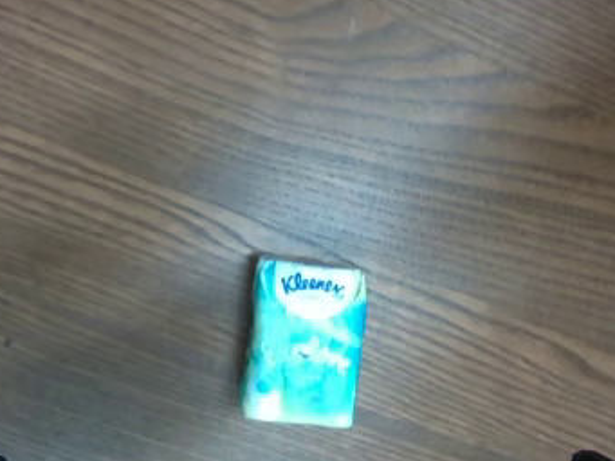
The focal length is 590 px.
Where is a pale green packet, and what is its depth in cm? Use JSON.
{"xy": [302, 375], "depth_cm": 26.9}
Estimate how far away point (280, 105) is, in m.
0.290
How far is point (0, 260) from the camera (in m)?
0.277
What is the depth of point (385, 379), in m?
0.304
